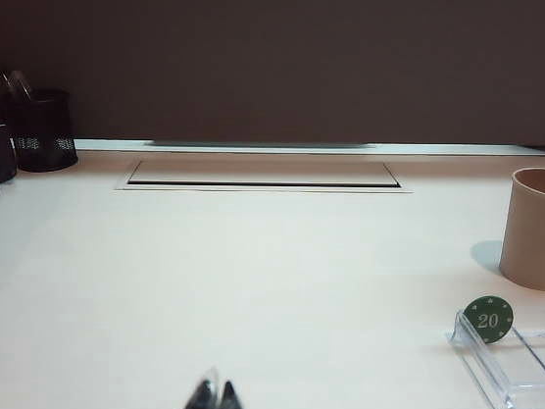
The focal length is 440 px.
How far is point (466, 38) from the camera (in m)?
0.638
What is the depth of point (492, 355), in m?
0.323
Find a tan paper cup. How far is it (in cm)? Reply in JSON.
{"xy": [531, 259], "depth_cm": 39.0}
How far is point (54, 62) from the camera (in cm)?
65.0
